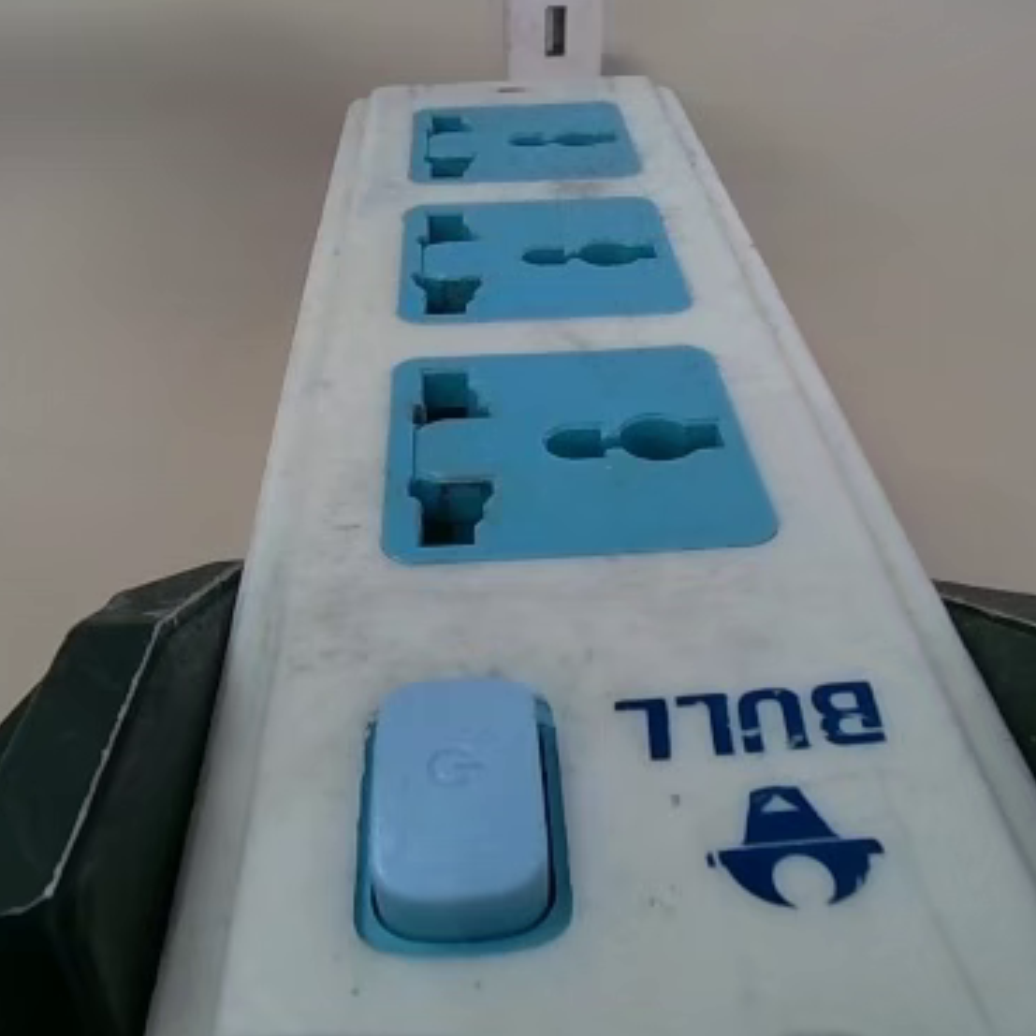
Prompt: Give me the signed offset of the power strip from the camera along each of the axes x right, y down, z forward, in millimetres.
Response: (8, 11, 81)

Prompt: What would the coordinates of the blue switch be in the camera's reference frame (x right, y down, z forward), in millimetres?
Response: (-2, 17, 70)

